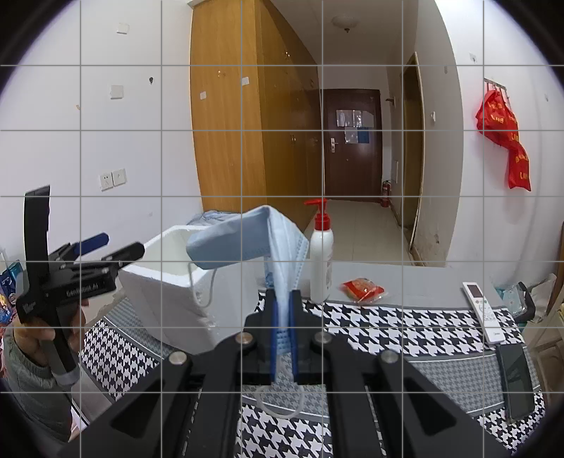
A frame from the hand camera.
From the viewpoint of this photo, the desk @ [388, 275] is 0.47 metres away.
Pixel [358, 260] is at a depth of 1.94 metres.
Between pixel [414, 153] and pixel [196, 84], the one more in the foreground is pixel [196, 84].
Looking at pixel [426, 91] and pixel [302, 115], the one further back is pixel [302, 115].
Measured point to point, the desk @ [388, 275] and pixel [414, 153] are 2.42 metres apart.
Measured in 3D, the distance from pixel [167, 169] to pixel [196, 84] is 0.72 metres.
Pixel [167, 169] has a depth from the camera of 1.28 metres.
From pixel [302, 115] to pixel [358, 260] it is 1.71 metres.
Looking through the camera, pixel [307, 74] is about 2.28 metres away.
